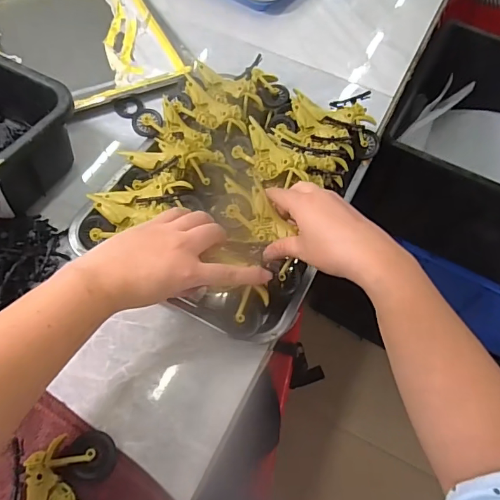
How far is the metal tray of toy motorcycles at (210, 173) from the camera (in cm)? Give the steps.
Edges: (364, 94), (235, 336)
Actual size ≈ 32.0 cm
Apparent size = sqrt((364 - 235)^2 + (336 - 94)^2) = 274 px
Focal length ≈ 450 px
Distance = focal length * actual size / apparent size = 450 * 32.0 / 274 = 52.6 cm
